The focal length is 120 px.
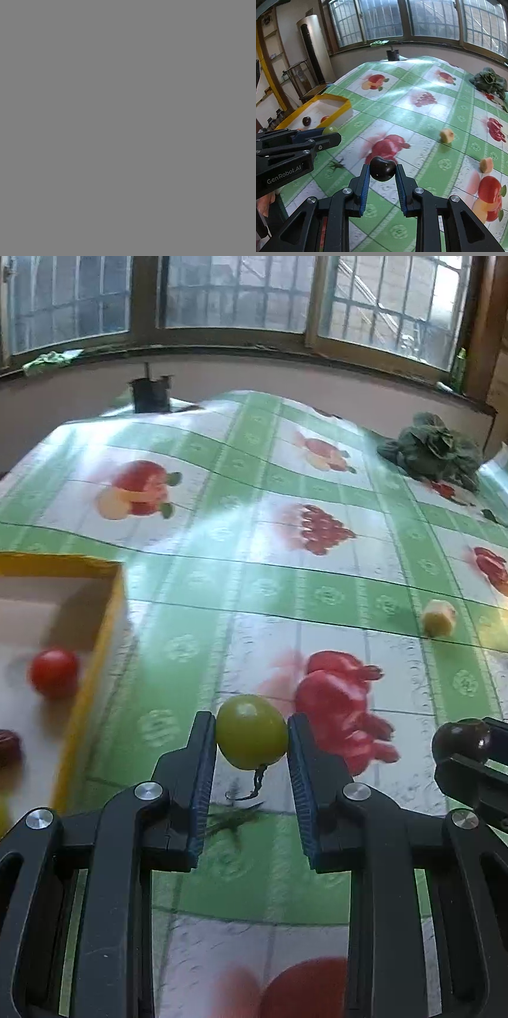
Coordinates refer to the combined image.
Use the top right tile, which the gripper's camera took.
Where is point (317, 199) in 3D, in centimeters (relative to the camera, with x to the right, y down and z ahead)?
(-4.5, 4.9, 6.2)

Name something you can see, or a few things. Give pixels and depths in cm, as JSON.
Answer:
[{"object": "black spider", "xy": [336, 165], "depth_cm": 20.0}, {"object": "dark cherry", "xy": [383, 170], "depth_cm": 10.6}, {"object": "dark pot", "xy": [392, 54], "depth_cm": 49.8}]

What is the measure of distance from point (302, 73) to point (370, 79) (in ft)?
5.290

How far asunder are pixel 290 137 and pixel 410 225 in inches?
7.79

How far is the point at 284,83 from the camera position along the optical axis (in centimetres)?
140.1

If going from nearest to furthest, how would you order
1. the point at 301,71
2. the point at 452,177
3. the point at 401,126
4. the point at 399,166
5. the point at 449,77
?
the point at 399,166
the point at 452,177
the point at 401,126
the point at 449,77
the point at 301,71

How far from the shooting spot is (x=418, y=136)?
0.735 feet

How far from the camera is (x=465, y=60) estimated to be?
0.860m

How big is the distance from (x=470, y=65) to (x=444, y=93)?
1025 mm

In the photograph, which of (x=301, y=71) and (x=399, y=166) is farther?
(x=301, y=71)

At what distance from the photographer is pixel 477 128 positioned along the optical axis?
213mm

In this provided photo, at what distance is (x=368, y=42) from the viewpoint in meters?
1.431

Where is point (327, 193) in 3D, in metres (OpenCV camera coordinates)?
(-0.090, 0.109, 0.160)

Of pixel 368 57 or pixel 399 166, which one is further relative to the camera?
pixel 368 57

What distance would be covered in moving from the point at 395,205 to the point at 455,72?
565 mm

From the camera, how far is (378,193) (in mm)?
154

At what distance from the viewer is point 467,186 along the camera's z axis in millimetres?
133

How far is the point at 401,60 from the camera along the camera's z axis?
1.531ft
